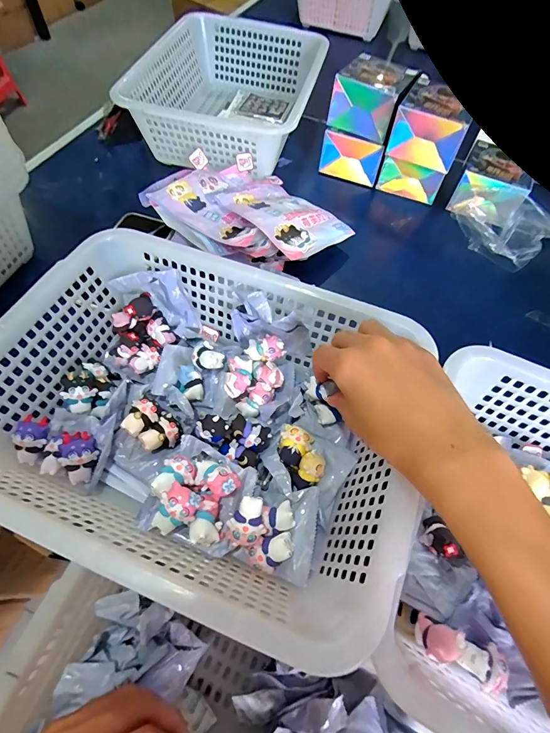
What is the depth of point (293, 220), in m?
0.482
